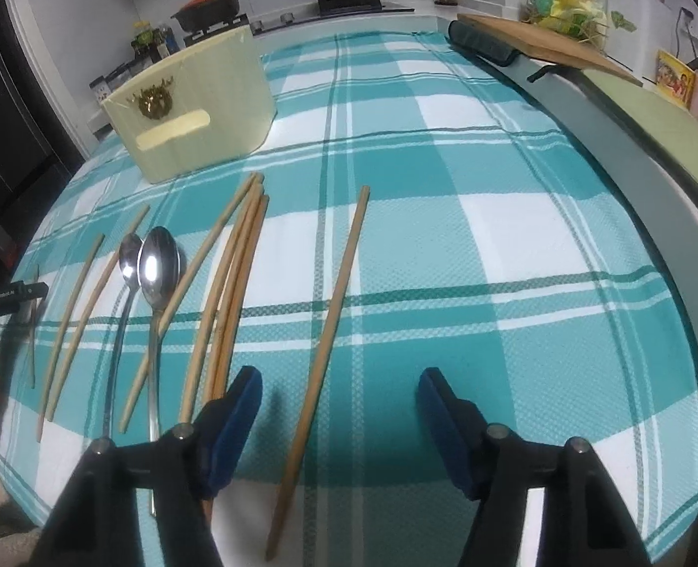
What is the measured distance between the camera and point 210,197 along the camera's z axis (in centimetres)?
24.5

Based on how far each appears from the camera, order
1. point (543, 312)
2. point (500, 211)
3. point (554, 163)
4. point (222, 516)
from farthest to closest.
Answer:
point (554, 163), point (500, 211), point (543, 312), point (222, 516)

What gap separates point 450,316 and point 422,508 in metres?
0.097

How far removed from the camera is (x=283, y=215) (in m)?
0.214

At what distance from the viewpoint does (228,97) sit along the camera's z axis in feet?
0.728

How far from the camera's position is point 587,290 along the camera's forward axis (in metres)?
0.143

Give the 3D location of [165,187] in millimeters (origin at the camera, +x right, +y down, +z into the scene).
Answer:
(-200, -106, 276)

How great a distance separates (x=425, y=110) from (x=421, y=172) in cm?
11.5

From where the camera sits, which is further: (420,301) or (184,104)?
(184,104)

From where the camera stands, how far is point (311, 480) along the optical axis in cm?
11.6

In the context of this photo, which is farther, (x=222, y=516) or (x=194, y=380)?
(x=194, y=380)

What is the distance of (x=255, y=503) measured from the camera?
0.111m

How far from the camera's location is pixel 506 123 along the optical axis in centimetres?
25.1

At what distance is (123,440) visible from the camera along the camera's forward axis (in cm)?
13.1

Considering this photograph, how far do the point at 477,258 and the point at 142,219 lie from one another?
0.302m

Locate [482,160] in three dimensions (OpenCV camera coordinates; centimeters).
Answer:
(11.1, -10.1, 21.9)

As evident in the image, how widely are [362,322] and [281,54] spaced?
0.668 meters
